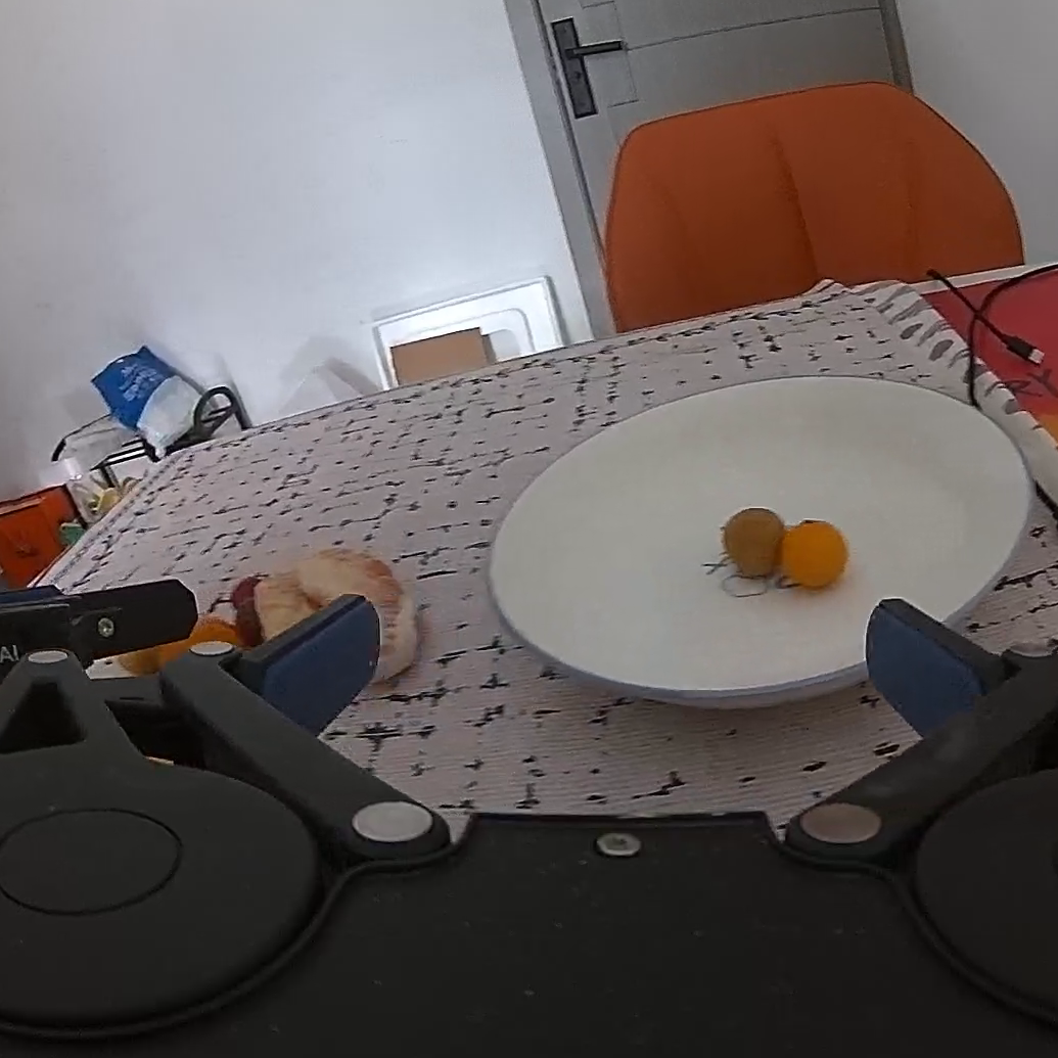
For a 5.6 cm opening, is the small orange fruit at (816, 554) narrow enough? Yes.
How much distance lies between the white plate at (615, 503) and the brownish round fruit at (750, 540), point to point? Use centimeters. 7.8 cm.
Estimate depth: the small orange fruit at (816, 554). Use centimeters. 26.6 cm.
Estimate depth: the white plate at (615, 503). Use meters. 0.342 m.
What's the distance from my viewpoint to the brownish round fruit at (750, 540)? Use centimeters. 28.3 cm.
